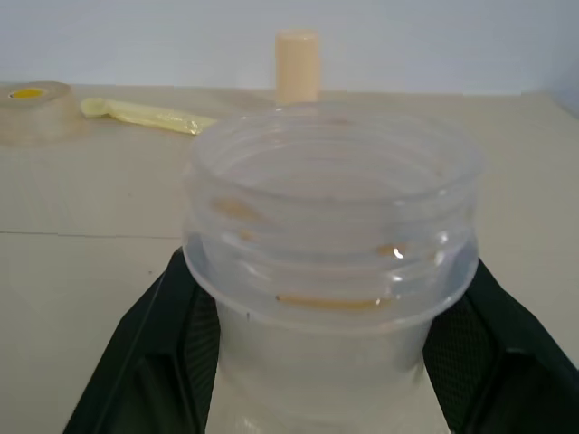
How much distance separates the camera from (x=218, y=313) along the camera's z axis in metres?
0.07

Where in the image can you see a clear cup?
[330,262]

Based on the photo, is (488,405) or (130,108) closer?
(488,405)

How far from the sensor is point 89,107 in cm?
43.6

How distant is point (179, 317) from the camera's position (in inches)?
2.41

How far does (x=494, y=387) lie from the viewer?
61 millimetres

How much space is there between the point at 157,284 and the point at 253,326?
0.066 feet

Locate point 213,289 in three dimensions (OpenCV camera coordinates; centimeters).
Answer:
(-1.4, 1.4, 6.8)

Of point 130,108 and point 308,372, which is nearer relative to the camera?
point 308,372

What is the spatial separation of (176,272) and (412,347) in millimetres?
49

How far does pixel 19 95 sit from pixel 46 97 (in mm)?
33

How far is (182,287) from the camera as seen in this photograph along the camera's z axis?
66 millimetres

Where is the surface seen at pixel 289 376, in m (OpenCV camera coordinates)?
(0.001, 0.033, 0.074)

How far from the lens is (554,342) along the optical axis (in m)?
0.06

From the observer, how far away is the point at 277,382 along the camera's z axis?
7.6 cm

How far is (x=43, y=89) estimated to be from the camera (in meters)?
0.40
